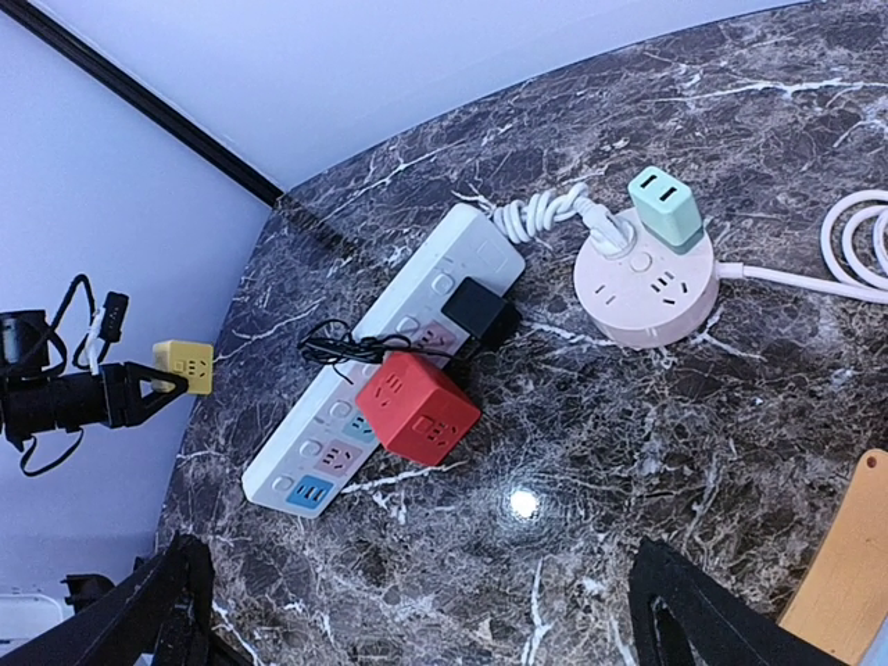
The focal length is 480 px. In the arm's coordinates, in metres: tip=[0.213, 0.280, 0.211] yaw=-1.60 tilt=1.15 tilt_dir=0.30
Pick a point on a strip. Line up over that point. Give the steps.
Strip: pixel (458, 271)
Spot straight below the gripper: (642, 583)
Error right in the image: about -0.080 m
Error up in the image: about 0.229 m
Image right, in the arm's axes = (cos(yaw), sin(yaw)) = (cos(-1.60), sin(-1.60)) = (-0.029, -1.000)
Image up, in the arm's axes = (-sin(yaw), cos(yaw)) = (1.000, -0.029)
Move = error right * image right + error up * image up = -0.080 * (-0.029, -1.000) + 0.229 * (1.000, -0.029) = (0.231, 0.073) m
Target = tip + move = (0.213, 0.280) + (0.231, 0.073) = (0.444, 0.353) m
Length of the move = sqrt(0.231^2 + 0.073^2) = 0.242 m
Lined up before moving (within 0.02 m)? 0.242 >= 0.02, so no
